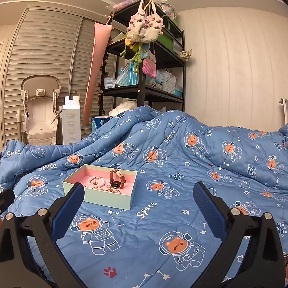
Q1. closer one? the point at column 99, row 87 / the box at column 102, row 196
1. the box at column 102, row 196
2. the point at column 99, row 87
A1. 1

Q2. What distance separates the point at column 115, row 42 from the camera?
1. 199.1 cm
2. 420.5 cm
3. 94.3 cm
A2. 3

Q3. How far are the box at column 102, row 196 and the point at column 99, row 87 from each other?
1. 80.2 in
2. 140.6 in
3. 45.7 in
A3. 3

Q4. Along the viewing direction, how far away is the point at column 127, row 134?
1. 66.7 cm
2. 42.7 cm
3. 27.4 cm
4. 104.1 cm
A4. 1

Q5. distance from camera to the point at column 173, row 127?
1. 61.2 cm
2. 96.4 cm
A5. 1

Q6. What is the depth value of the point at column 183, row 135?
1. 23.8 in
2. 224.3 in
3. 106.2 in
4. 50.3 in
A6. 1

